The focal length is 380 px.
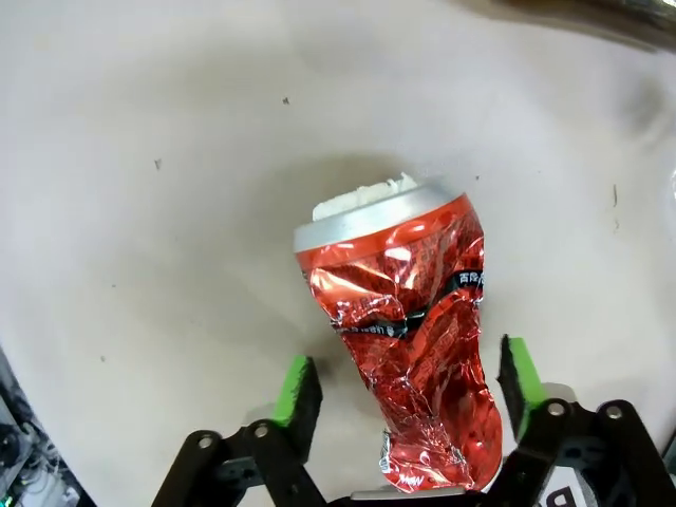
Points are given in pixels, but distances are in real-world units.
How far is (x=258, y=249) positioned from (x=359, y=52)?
0.266 ft

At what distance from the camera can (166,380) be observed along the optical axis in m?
0.16

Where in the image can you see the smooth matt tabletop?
[160, 158]

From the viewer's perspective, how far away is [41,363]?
0.503 feet

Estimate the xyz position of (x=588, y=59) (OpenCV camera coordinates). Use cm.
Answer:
(10.7, -8.5, 12.2)

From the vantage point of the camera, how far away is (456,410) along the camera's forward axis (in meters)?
0.11

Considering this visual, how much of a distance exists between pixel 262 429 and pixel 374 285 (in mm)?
49

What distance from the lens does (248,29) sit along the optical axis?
0.11m

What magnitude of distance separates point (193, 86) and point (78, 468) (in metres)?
0.24

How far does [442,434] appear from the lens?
11.2 centimetres

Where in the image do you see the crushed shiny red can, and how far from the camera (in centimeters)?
[401,275], 9.3 centimeters

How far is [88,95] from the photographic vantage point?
0.380 feet

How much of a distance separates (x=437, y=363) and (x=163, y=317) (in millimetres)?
111

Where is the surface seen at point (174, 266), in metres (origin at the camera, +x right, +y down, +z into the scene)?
(-0.064, 0.003, 0.141)

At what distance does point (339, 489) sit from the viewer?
0.19 meters

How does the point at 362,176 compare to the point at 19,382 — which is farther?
the point at 19,382

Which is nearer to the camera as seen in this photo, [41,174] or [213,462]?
[213,462]

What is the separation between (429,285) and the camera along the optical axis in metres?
0.10

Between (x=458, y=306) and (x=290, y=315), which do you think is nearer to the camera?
(x=458, y=306)
